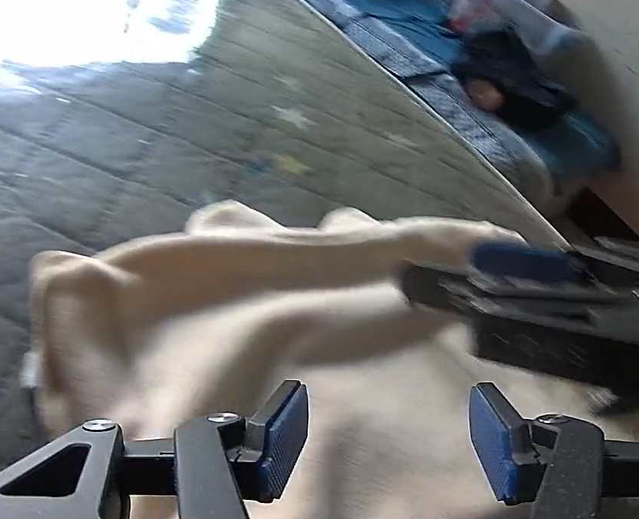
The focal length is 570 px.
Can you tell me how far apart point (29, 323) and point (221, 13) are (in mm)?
375

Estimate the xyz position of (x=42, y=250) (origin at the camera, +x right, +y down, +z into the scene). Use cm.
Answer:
(-12.6, -0.4, 23.5)

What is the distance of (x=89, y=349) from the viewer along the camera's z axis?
19.5 centimetres

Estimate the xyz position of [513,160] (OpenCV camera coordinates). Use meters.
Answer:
(0.483, -0.250, 1.350)

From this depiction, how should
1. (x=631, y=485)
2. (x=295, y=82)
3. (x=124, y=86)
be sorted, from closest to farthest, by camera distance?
1. (x=631, y=485)
2. (x=124, y=86)
3. (x=295, y=82)

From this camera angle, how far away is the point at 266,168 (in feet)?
1.125

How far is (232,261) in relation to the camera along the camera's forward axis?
23.8 centimetres

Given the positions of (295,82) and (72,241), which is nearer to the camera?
(72,241)

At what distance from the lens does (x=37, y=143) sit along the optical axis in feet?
0.922

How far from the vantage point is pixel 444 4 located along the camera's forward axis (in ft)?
6.301

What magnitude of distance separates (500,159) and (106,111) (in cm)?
118.6

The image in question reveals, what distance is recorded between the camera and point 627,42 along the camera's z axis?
1.653m

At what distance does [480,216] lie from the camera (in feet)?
1.310

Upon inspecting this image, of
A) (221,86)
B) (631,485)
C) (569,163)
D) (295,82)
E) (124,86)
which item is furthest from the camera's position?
(569,163)

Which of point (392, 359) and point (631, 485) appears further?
point (392, 359)

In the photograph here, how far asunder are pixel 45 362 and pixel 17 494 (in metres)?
0.127

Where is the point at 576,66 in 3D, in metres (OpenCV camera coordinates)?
(0.916, -0.706, 1.820)

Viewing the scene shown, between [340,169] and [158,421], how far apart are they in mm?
233

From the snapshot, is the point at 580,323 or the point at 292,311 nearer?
the point at 580,323

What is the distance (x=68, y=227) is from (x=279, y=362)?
0.123 metres

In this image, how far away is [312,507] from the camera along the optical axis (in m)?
0.175

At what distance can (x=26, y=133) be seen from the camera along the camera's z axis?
0.925ft

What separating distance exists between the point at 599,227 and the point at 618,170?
0.216 meters
